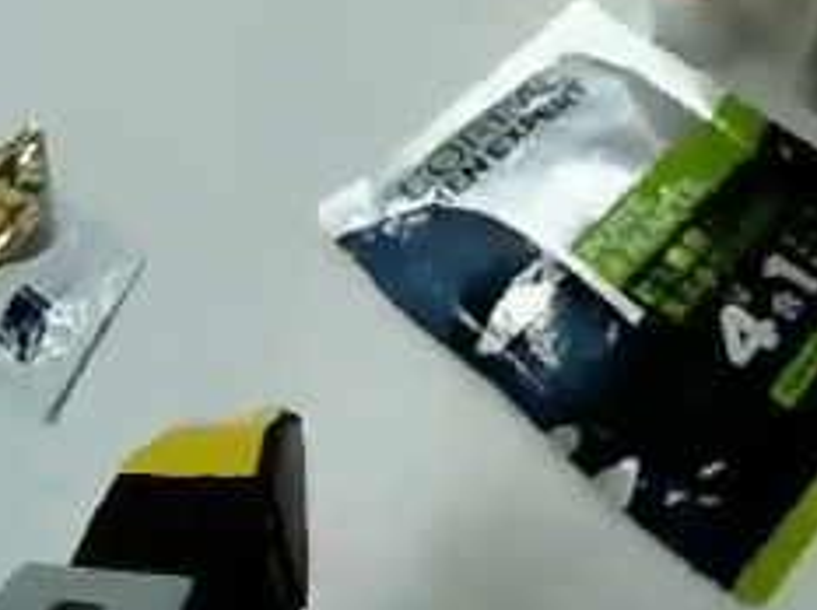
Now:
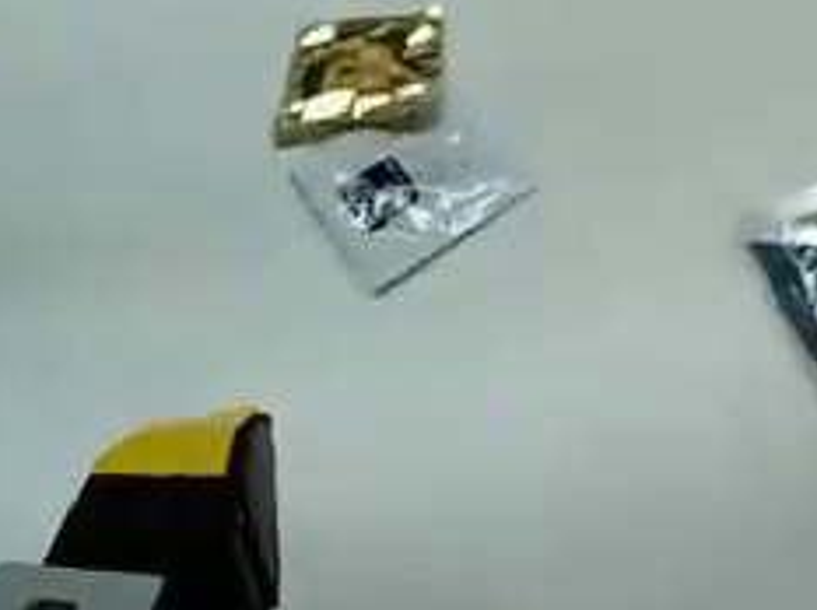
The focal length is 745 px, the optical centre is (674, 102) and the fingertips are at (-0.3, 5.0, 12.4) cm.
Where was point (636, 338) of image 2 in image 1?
[261, 373]
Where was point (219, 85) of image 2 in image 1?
out of view
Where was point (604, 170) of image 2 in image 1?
[198, 218]
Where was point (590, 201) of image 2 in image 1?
[195, 255]
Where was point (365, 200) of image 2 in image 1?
[16, 336]
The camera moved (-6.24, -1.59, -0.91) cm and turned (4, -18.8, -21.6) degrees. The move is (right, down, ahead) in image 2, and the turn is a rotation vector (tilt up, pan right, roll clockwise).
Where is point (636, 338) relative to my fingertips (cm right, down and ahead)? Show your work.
Match in image 1: (261, 373)
Lens distortion: too large to triangulate
Depth by eye ≈ 20.1 cm
Right of the camera ≈ -1.1 cm
Down from the camera ≈ 6.6 cm
Offset = (right, down, depth) - fingertips = (-1.1, 6.6, 20.1) - (-0.3, 5.0, 12.4) = (-0.8, 1.6, 7.7) cm
Would closing now pinch that exact spot? no
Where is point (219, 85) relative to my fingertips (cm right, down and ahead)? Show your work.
Match in image 1: out of view, so can't triangulate
Depth by eye ≈ 25.4 cm
Right of the camera ≈ -18.0 cm
Down from the camera ≈ -0.7 cm
Offset = (right, down, depth) - fingertips = (-18.0, -0.7, 25.4) - (-0.3, 5.0, 12.4) = (-17.7, -5.7, 13.0) cm
Would closing now pinch that exact spot? no
